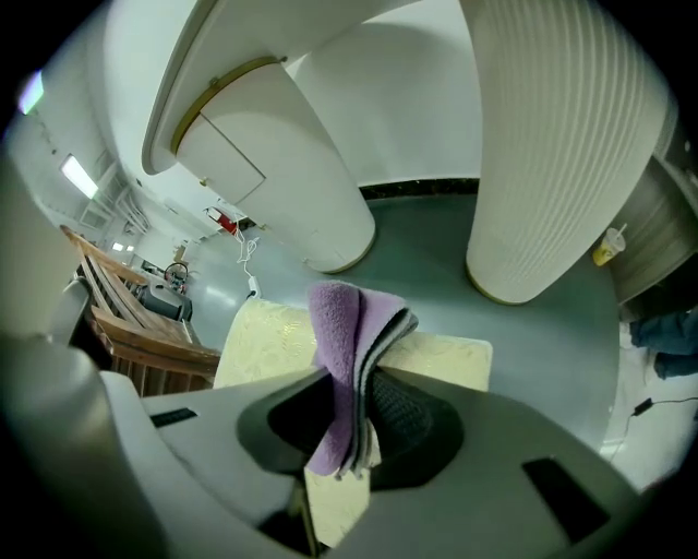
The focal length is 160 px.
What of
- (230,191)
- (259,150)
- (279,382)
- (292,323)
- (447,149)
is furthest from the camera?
(447,149)

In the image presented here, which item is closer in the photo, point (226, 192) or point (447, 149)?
point (226, 192)

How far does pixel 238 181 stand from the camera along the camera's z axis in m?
0.325

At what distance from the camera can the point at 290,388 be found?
2.69 inches

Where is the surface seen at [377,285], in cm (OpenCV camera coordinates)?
(10.9, 1.1, 63.6)

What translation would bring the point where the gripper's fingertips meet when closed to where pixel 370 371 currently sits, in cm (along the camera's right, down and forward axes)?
(2.0, 0.3, -1.1)

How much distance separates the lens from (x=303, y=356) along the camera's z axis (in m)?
0.142

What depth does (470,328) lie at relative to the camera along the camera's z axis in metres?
0.422

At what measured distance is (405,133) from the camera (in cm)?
48.8

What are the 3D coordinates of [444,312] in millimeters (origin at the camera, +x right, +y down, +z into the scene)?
(303, 96, 482)

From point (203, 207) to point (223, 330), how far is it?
1.611m

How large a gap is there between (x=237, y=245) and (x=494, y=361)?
2.145 meters

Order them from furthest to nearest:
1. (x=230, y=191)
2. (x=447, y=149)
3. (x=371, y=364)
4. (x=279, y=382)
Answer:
(x=447, y=149)
(x=230, y=191)
(x=371, y=364)
(x=279, y=382)

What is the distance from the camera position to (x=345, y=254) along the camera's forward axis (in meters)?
0.652

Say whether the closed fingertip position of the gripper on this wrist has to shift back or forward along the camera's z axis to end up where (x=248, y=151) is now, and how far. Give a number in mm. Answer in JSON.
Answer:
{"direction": "forward", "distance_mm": 167}

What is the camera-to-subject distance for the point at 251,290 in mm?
997

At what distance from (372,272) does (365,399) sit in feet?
1.953

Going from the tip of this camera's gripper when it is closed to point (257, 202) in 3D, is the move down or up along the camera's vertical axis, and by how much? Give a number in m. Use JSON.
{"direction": "up", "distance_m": 0.272}

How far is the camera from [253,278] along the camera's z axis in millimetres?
1054

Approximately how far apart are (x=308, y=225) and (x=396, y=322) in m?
0.471

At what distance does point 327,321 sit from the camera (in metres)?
0.098

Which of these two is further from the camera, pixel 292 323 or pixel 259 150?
pixel 259 150

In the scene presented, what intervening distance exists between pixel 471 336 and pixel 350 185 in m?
0.625

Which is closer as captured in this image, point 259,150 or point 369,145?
point 259,150

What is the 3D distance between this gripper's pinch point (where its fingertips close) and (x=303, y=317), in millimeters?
79

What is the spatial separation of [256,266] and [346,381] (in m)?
1.290

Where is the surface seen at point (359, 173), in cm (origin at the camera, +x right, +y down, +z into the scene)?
(4.7, -54.7, 73.0)
